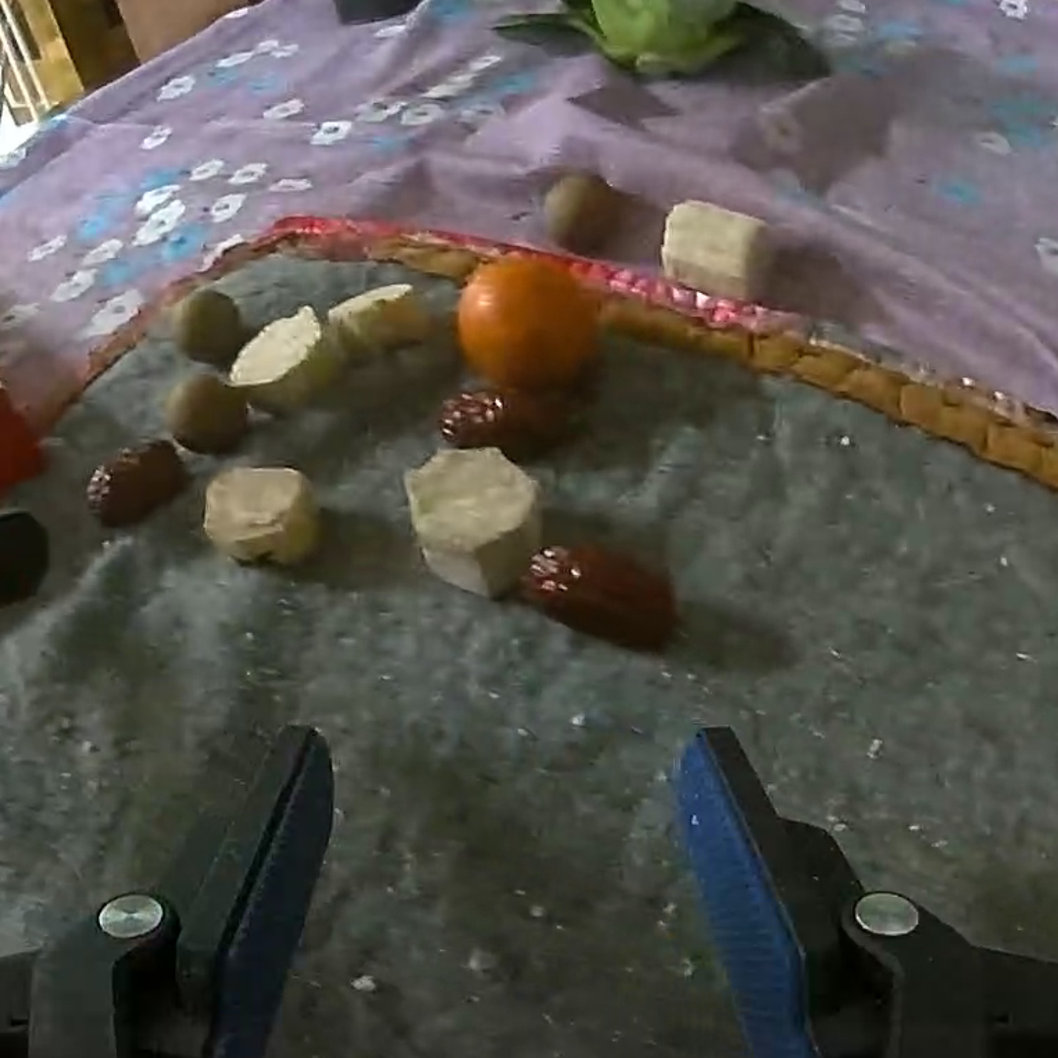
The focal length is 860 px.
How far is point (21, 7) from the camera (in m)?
1.653
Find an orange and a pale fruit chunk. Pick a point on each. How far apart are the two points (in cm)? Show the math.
Orange: pixel (526, 326), depth: about 20.3 cm
Pale fruit chunk: pixel (472, 508), depth: about 18.2 cm
Gap across the image: about 4.7 cm
Depth gap = 20.3 - 18.2 = 2.1 cm
Distance = sqrt(gap across the image^2 + depth gap^2) = sqrt(4.7^2 + 2.1^2) = 5.1 cm
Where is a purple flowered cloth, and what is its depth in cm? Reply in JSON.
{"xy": [989, 164], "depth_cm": 28.4}
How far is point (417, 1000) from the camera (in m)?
0.136
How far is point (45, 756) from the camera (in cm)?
17.6
